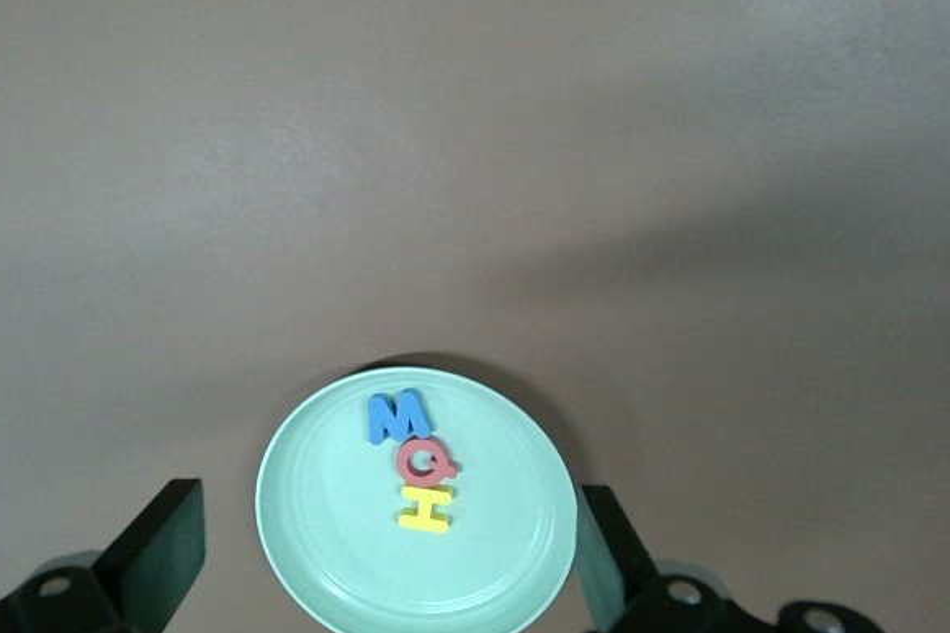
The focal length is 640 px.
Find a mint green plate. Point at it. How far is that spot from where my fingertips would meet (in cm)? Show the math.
Where the fingertips would meet: pixel (392, 516), depth ≈ 16.4 cm
Mint green plate: pixel (399, 589), depth ≈ 42.3 cm
Ahead = object depth − fingertip depth = 42.3 − 16.4 = 25.9 cm
Right of the fingertips ≈ -1.1 cm
Down from the fingertips ≈ 14.7 cm
Distance = √(ahead² + right² + down²) = √(25.9² + (-1.1)² + 14.7²) = 29.8 cm
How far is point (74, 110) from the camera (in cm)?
38.2
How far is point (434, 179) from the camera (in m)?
0.370
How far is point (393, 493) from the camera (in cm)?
41.0
